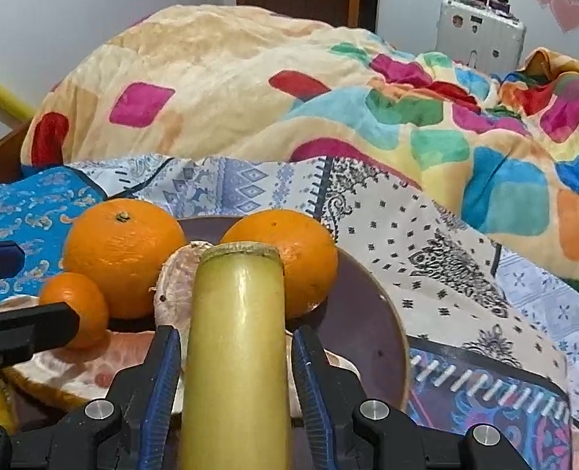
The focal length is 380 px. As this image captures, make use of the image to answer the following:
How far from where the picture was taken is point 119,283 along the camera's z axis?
0.538 feet

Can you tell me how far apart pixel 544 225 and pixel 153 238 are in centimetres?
41.4

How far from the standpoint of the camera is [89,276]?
0.159 meters

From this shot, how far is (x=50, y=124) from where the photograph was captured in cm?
56.0

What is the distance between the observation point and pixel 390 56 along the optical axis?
0.812 metres

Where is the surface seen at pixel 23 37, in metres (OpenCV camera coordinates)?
(-0.940, -0.748, 1.007)

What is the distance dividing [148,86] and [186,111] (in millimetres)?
108

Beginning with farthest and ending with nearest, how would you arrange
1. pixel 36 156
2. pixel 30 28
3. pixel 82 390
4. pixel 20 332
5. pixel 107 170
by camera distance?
1. pixel 30 28
2. pixel 36 156
3. pixel 107 170
4. pixel 82 390
5. pixel 20 332

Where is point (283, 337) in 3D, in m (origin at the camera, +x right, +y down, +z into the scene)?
(-0.001, 0.036, 0.132)

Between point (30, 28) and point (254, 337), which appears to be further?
point (30, 28)

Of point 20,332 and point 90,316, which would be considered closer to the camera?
point 20,332

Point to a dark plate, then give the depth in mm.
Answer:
[391, 331], 182 mm

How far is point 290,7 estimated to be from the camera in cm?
226.9

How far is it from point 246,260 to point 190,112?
1.283 ft

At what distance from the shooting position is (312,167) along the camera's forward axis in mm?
365

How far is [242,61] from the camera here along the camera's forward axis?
0.611 metres

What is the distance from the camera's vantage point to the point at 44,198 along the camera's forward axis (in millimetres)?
275

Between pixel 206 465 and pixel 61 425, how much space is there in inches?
2.02
